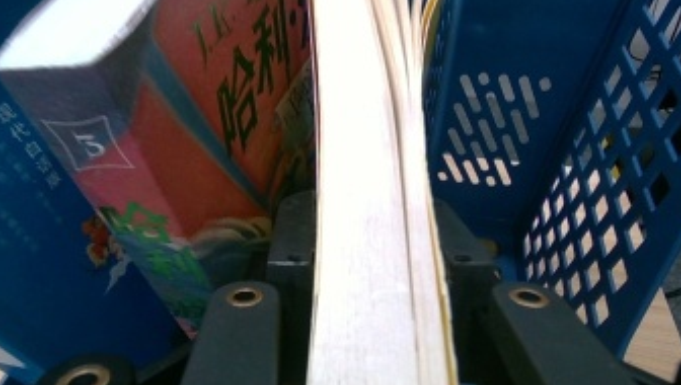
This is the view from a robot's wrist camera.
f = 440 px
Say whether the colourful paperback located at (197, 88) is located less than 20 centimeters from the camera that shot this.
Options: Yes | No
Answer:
Yes
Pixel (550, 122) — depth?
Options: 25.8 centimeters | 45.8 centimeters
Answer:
25.8 centimeters
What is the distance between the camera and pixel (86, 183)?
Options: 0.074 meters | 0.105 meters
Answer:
0.074 meters
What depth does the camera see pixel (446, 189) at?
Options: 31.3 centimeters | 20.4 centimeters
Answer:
31.3 centimeters
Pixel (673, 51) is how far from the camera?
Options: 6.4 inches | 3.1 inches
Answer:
6.4 inches
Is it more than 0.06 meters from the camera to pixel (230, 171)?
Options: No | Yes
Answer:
Yes
